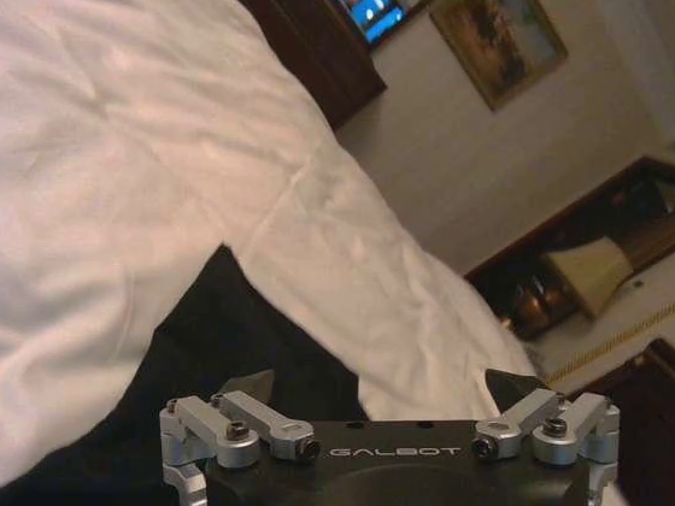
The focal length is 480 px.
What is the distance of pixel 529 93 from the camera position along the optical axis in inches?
130.82

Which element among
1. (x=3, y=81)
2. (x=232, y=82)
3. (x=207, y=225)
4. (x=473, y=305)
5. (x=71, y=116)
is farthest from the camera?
(x=473, y=305)

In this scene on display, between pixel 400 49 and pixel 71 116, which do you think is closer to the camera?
pixel 71 116

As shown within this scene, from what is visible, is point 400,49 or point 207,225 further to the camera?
point 400,49

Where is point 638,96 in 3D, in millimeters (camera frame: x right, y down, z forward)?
(2130, -1107, 3307)

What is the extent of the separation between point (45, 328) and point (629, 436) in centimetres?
214.4

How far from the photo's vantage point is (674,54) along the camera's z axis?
3.085m

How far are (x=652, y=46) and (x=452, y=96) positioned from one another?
138.1cm

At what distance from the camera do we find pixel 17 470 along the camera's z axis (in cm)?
19.0

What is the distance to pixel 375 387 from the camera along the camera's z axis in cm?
55.2

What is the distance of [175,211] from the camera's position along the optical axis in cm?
37.9

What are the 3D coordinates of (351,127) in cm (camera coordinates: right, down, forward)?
(10.3, -90.2, 344.7)

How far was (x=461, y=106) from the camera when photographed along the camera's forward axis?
3372 millimetres

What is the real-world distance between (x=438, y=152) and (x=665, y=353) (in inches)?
80.49

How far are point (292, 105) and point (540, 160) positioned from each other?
290.4cm

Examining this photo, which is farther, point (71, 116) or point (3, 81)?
point (71, 116)

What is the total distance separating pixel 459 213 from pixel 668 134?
5.213 feet

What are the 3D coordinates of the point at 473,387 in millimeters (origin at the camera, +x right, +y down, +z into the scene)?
(271, 268, 928)

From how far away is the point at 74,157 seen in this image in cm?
32.2

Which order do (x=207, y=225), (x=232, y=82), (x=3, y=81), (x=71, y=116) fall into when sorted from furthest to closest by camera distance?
(x=232, y=82) → (x=207, y=225) → (x=71, y=116) → (x=3, y=81)

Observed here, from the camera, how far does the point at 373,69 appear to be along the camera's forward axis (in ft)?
9.379

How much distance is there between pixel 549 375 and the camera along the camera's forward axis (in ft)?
7.785

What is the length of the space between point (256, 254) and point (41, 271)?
21.9 centimetres
